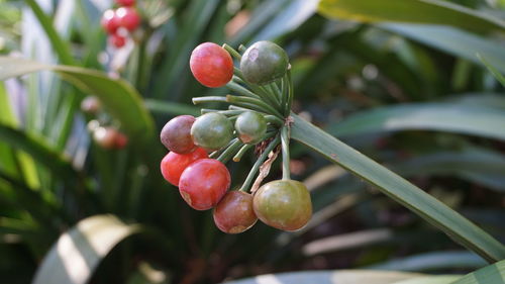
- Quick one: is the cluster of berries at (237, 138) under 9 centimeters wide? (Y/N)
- Y
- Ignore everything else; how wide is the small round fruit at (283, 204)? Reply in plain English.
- The span of the small round fruit at (283, 204) from edge to edge is 2.0 centimeters.
